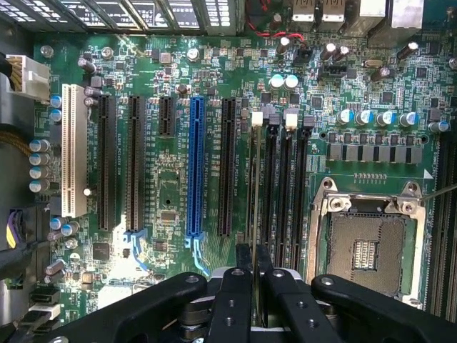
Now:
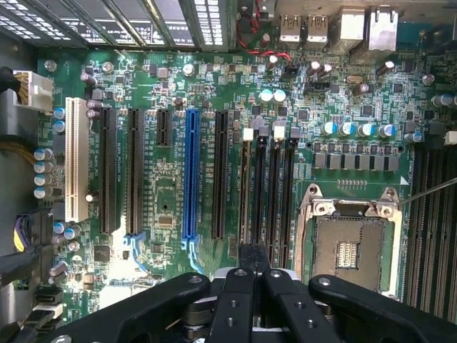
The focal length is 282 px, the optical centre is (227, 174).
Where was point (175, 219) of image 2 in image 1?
[178, 215]
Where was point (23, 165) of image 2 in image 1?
[18, 157]
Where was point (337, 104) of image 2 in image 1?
[354, 91]
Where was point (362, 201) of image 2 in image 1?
[381, 197]
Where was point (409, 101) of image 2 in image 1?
[434, 87]
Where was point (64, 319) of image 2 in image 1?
[62, 320]
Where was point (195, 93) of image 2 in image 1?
[200, 79]
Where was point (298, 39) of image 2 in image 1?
[312, 19]
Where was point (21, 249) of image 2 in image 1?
[13, 246]
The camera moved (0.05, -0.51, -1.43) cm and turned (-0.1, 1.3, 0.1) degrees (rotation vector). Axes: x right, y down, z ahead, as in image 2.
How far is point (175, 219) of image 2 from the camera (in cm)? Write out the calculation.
Match in image 1: (178, 215)
Lens distortion: small
Corrected for the turn = (178, 215) rotated by (0.1, -1.3, -0.1) degrees = (171, 215)
Shift in x = 171 - 175 = -4 px, too small to triangulate
Depth by eye ≈ 20.5 cm
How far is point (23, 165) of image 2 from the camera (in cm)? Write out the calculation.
Match in image 1: (18, 157)
Lens distortion: small
Corrected for the turn = (18, 157) rotated by (0.1, -1.3, -0.1) degrees = (8, 157)
Shift in x = 8 - 23 = -15 px
Pixels from centre = 8 - 227 = -219 px
Depth = (focal length * move right - pixels from centre * move ahead) / shift = (282 * 0.05 - (-219) * (-1.43)) / (-15) = (14.1 - 313.17) / (-15) = -299.07 / (-15) = 19.9 cm
